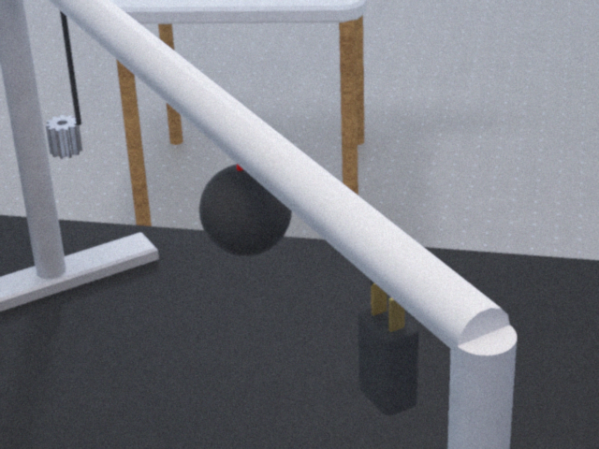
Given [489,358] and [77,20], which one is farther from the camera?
[77,20]

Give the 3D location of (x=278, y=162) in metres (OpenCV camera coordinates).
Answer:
(-0.009, -0.026, 0.528)

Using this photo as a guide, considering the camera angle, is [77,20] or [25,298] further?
[25,298]

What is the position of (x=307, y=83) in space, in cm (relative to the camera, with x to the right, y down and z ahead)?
(1.8, -31.9, 291.5)

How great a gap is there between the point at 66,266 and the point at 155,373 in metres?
0.141

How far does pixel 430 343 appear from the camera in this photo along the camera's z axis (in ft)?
2.897

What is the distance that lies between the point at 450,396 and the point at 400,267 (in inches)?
1.93

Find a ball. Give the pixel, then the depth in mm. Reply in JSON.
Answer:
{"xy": [241, 213], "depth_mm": 571}

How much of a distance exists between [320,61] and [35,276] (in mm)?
2122

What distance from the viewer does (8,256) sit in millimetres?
998

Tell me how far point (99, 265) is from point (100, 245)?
0.091 feet

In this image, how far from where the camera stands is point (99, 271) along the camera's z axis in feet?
3.151

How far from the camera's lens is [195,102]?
583mm

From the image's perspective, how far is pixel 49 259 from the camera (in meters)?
0.939

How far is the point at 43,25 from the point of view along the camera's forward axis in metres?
3.264

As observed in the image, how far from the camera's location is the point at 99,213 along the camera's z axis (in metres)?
2.457

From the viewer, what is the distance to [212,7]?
2.110 meters

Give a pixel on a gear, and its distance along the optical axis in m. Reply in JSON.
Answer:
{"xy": [64, 137], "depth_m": 0.780}

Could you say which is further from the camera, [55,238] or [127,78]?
[127,78]
